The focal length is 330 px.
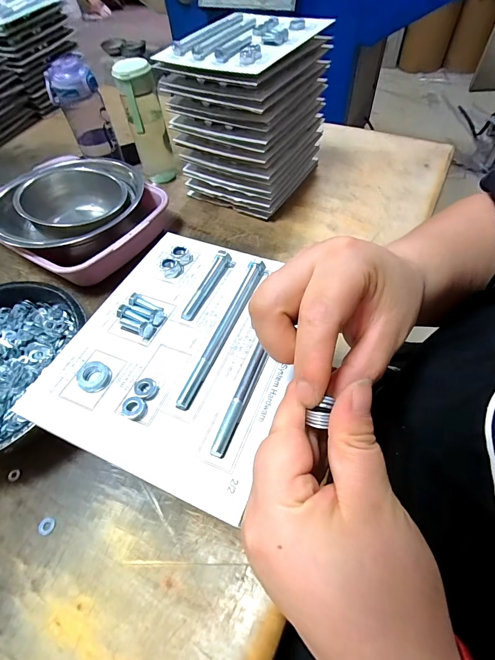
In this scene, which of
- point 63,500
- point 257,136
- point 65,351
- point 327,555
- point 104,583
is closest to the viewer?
point 327,555

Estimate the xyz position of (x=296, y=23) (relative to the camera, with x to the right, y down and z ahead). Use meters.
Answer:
(0.075, -0.470, 0.507)

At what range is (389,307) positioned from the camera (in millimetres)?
172

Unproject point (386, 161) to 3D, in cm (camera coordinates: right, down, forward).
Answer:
(30.5, -36.8, 72.2)

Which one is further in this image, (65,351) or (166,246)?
(166,246)

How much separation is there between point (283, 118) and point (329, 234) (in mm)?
197

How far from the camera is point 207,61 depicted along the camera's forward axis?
468 millimetres

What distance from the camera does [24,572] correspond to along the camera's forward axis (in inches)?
13.05

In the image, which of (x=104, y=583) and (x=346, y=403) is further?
(x=104, y=583)

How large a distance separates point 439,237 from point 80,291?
1.681 ft

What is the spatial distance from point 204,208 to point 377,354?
0.57 metres

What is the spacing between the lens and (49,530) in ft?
1.15

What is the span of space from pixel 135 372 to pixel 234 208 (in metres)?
0.46

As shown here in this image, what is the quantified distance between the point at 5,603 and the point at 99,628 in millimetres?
98

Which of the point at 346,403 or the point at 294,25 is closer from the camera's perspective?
the point at 346,403

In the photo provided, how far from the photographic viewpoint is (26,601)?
1.043 ft

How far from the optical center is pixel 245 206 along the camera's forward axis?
61.7 centimetres

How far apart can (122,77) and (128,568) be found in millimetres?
714

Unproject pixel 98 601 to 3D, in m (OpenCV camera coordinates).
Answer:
(-0.141, 0.258, 0.313)

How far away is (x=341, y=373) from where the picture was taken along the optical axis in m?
0.17

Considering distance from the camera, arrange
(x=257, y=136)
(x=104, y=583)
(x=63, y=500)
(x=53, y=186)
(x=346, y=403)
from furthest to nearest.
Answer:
(x=53, y=186), (x=257, y=136), (x=63, y=500), (x=104, y=583), (x=346, y=403)

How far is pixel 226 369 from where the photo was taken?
26.0cm

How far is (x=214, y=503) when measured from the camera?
20.3 centimetres
